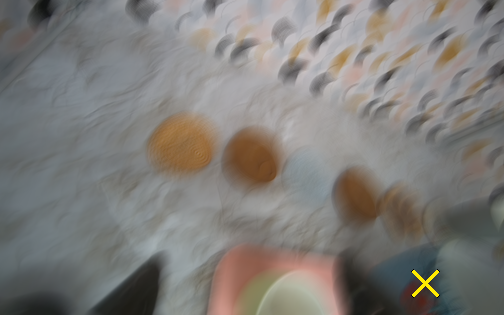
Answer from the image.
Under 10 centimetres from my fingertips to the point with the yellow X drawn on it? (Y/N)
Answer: N.
